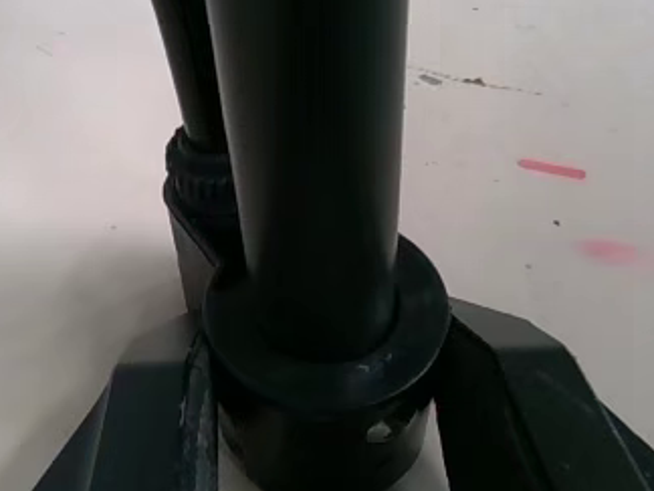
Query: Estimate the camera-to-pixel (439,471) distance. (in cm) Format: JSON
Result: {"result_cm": 10.0}
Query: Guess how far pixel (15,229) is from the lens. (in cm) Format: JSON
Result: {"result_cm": 11.9}
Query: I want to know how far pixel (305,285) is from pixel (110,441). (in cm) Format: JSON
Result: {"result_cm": 2.3}
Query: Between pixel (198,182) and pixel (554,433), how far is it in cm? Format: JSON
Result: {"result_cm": 4.5}
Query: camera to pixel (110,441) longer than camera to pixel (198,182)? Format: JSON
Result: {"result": false}
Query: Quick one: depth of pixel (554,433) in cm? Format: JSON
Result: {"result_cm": 6.9}
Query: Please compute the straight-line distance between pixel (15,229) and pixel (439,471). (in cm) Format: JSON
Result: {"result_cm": 7.2}
